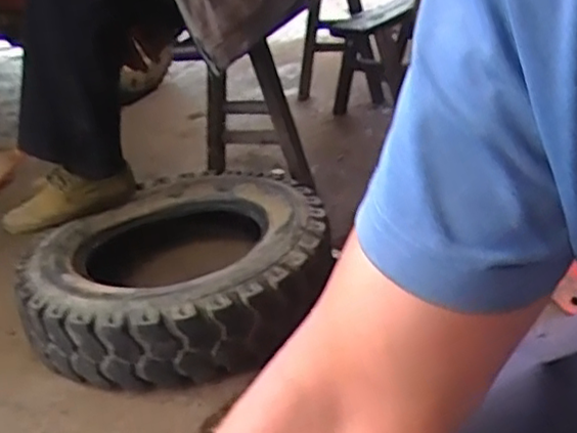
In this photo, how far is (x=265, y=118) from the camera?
4.696 ft

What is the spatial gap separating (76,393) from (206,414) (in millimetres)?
208

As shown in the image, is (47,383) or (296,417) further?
(47,383)

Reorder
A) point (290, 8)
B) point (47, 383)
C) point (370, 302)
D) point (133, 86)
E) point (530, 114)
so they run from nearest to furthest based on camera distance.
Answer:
1. point (530, 114)
2. point (370, 302)
3. point (47, 383)
4. point (290, 8)
5. point (133, 86)

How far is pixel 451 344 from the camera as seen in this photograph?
0.896 ft

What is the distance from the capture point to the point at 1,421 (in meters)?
0.955

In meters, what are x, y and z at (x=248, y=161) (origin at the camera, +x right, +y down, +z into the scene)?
(-0.100, -0.136, 1.656)

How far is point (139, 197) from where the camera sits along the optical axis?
132.5 cm

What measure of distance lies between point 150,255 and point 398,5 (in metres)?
1.191

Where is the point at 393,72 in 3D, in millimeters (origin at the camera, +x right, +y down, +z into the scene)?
(333, -459, 2153)

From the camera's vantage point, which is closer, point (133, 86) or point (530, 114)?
point (530, 114)

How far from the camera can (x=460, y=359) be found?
276mm

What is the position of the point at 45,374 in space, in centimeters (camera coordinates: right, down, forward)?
(-37.1, 24.1, 102.3)

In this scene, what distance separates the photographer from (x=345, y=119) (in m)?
2.092

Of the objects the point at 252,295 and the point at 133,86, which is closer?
the point at 252,295

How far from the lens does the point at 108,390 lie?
0.970m

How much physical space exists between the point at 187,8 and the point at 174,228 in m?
0.438

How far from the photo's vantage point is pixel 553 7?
21.8cm

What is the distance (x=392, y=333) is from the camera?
269 millimetres

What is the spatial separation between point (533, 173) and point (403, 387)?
99 millimetres

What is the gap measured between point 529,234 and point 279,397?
0.452 ft

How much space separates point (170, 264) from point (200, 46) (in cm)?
40.2

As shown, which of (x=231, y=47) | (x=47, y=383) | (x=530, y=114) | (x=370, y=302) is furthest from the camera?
(x=231, y=47)
